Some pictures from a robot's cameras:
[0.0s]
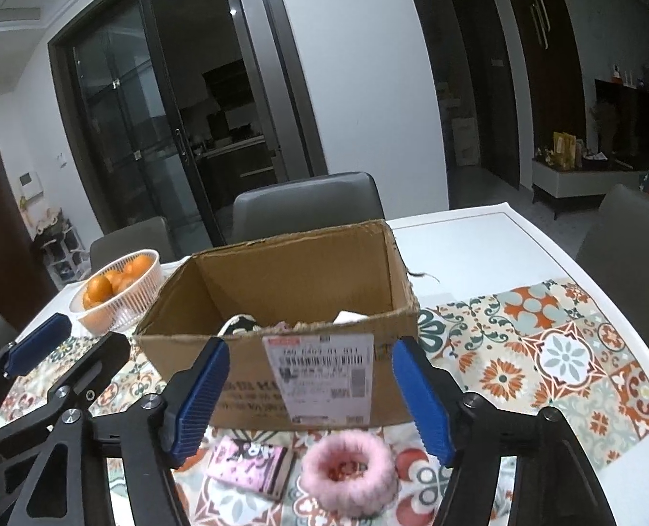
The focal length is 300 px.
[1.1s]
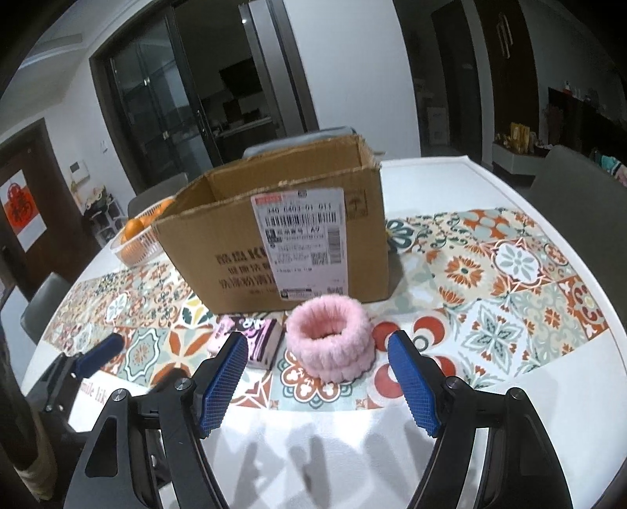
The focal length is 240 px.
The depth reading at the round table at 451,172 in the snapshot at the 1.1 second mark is 19 inches.
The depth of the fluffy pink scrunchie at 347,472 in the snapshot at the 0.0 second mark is 9 inches.
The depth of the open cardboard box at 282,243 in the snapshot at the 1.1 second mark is 8 inches.
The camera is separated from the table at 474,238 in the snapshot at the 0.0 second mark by 20 inches.
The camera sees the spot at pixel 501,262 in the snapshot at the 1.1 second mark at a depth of 10 inches.
